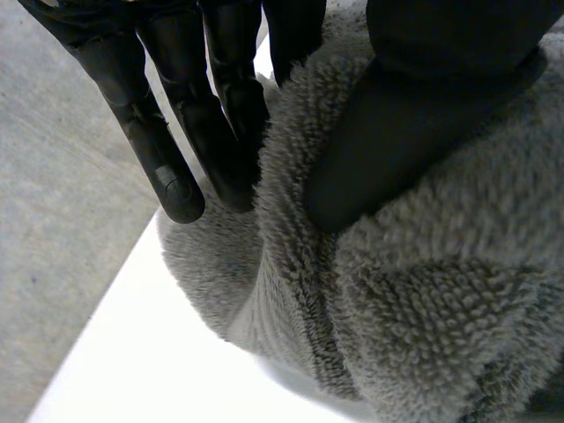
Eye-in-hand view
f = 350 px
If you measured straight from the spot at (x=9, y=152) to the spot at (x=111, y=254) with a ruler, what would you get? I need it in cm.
My estimate is 21.0 cm.
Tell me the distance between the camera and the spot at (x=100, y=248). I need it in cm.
Estimated at 57.4 cm.
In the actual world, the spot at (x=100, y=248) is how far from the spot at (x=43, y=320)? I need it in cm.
approx 13.1 cm
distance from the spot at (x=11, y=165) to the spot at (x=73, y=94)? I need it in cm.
Somewhere around 14.6 cm.
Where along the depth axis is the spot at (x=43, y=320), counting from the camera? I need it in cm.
52.2 cm, roughly.
